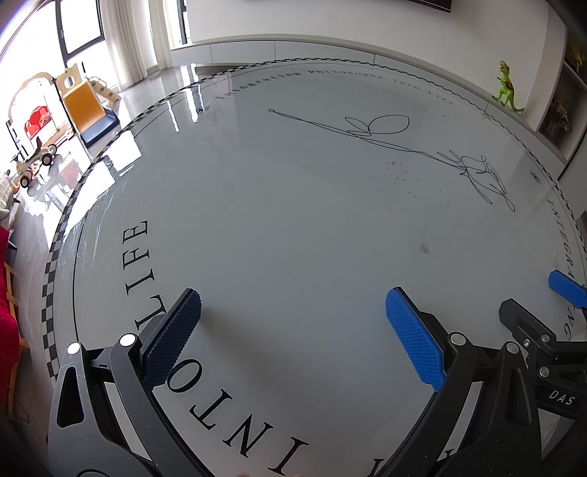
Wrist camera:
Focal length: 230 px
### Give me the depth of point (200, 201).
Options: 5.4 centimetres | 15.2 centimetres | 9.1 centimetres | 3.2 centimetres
15.2 centimetres

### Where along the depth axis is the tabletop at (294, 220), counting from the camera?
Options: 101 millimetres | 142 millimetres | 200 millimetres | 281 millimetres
142 millimetres

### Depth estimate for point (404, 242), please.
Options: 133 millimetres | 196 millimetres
133 millimetres

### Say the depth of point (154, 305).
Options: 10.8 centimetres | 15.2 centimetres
10.8 centimetres

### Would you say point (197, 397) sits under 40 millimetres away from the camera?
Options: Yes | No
No

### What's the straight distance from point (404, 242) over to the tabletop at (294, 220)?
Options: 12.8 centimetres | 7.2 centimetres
7.2 centimetres

